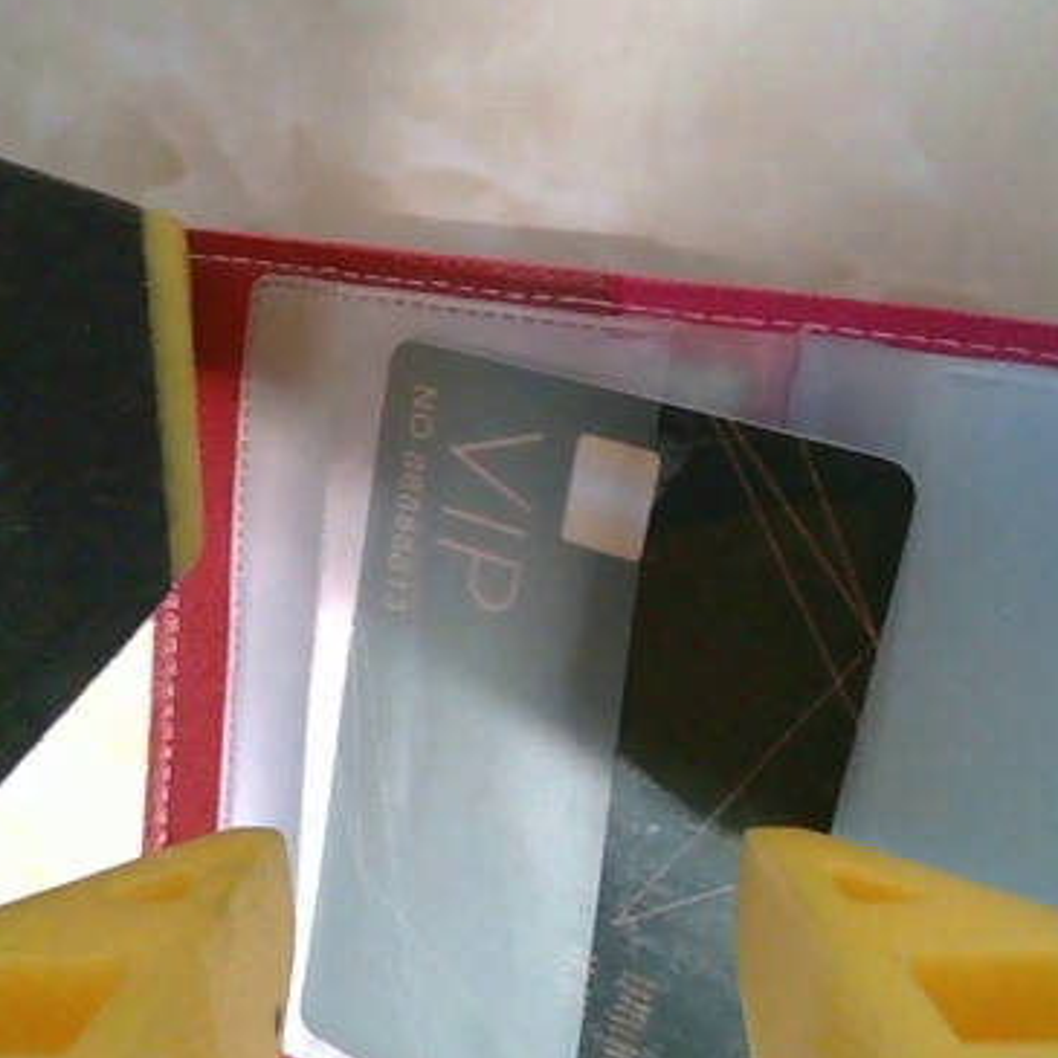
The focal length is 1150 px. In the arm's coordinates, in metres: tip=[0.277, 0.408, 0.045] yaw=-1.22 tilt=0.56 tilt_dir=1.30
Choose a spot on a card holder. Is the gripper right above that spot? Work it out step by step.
Card holder: pixel (531, 288)
Where the gripper would land: (653, 744)
Offset right in the image ≈ -0.014 m
Offset up in the image ≈ 0.049 m
Image right, in the arm's axes = (cos(yaw), sin(yaw)) = (cos(-1.22), sin(-1.22)) = (0.344, -0.939)
Image up, in the arm's axes = (-sin(yaw), cos(yaw)) = (0.939, 0.344)
Move = offset right × image right + offset up × image up = -0.014 × (0.344, -0.939) + 0.049 × (0.939, 0.344) = (0.041, 0.030) m
New position = tip + move = (0.277, 0.408) + (0.041, 0.030) = (0.318, 0.438) m
Length of the move = √(0.041² + 0.030²) = 0.051 m
Lined up (within 0.02 m)? 0.051 ≥ 0.02, so no
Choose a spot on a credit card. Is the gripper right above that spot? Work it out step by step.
Credit card: pixel (508, 615)
Where the gripper would land: (653, 744)
Offset right in the image ≈ -0.017 m
Offset up in the image ≈ 0.013 m
Image right, in the arm's axes = (cos(yaw), sin(yaw)) = (cos(-1.22), sin(-1.22)) = (0.344, -0.939)
Image up, in the arm's axes = (-sin(yaw), cos(yaw)) = (0.939, 0.344)
Move = offset right × image right + offset up × image up = -0.017 × (0.344, -0.939) + 0.013 × (0.939, 0.344) = (0.006, 0.020) m
New position = tip + move = (0.277, 0.408) + (0.006, 0.020) = (0.283, 0.428) m
Length of the move = √(0.006² + 0.020²) = 0.021 m
Lined up (within 0.02 m)? 0.021 ≥ 0.02, so no
